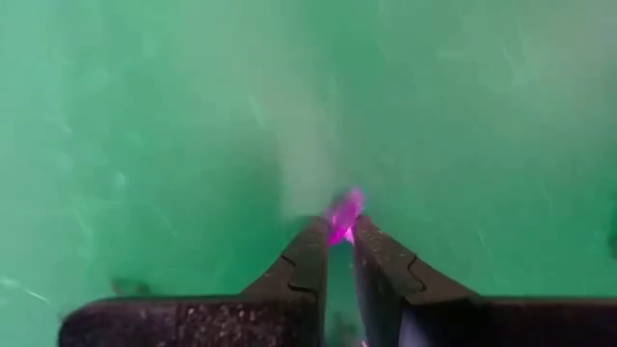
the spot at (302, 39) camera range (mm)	111
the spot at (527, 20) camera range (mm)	131
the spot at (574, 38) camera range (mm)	135
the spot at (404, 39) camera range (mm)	119
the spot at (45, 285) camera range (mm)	92
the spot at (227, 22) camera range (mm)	107
